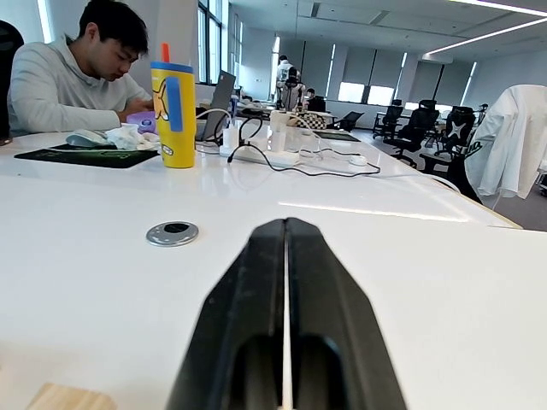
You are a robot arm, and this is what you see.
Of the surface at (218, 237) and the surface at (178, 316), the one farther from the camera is the surface at (218, 237).
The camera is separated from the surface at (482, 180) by 152.5 centimeters.
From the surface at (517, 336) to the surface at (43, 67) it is 132.5 centimeters.
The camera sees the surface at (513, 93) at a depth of 139.0 centimeters.
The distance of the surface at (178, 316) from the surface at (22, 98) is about 100.9 centimeters.
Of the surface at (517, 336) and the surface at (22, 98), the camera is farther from the surface at (22, 98).
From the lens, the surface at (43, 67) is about 85.7 centimeters away.
